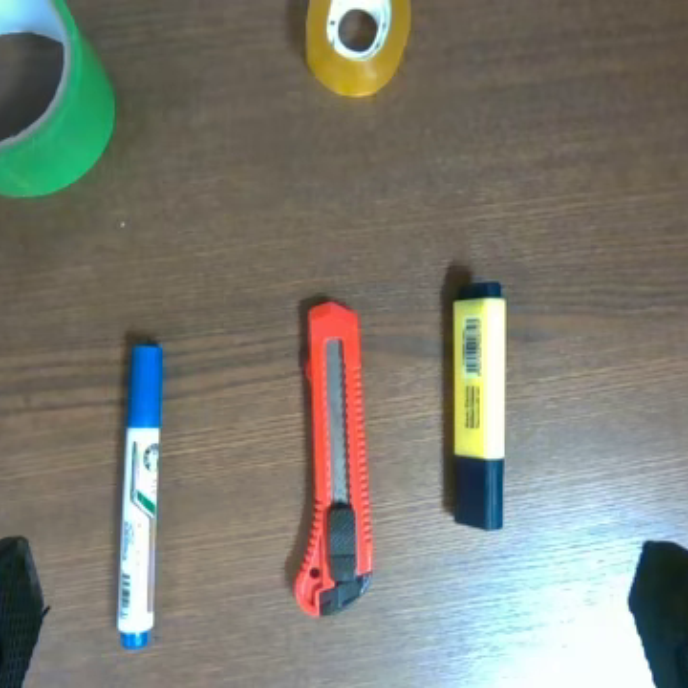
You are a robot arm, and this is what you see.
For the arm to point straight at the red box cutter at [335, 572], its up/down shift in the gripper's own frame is 15 cm down.
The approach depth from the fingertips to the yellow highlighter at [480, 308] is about 20 cm.
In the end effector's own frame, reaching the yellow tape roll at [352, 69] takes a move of 0 cm to the right, 7 cm up and 26 cm forward.
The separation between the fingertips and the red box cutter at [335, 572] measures 21 cm.
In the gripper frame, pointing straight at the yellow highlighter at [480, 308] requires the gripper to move down.
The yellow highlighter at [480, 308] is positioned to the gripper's right.
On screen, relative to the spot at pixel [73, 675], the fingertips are higher.
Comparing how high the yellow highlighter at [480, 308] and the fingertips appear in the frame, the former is higher.
